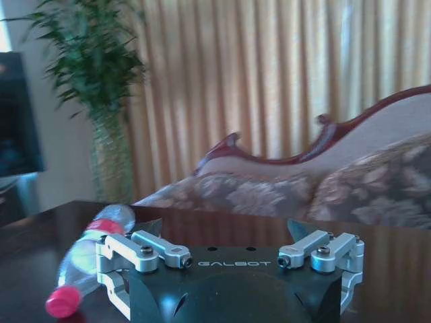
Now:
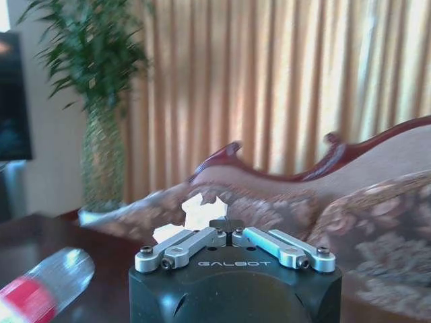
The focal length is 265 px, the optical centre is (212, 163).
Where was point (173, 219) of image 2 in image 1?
[185, 206]
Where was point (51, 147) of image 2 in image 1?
[59, 158]
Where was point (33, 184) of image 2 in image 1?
[46, 194]
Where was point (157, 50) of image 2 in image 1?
[151, 56]
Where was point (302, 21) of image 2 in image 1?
[284, 15]
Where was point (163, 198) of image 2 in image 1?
[173, 191]
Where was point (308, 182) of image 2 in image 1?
[305, 162]
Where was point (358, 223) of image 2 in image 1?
[353, 191]
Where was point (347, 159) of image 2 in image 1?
[338, 136]
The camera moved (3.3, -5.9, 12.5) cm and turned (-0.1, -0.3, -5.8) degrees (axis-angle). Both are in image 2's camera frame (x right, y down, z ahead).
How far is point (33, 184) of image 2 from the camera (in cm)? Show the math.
Match in image 1: (46, 194)
Lens distortion: small
With the camera's turn undone = (46, 194) rotated by (0.1, 0.3, 5.8) degrees = (46, 177)
Parallax in x = 46 − 33 = 13 px
Pixels from centre = 46 − 212 = -166 px
Depth = (focal length × move right − pixels from centre × move ahead) ÷ parallax = (265 × 3.3 − (-166) × 12.5) ÷ 13 = (874.5 − (-2075)) ÷ 13 = 2949.5 ÷ 13 = 226.9 cm
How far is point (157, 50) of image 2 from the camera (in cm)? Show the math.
Match in image 1: (151, 56)
Lens distortion: small
With the camera's turn undone = (151, 56) rotated by (0.1, 0.3, 5.8) degrees = (164, 50)
Parallax in x = 164 − 157 = 7 px, too small to triangulate
Depth by eye ≈ 238.4 cm
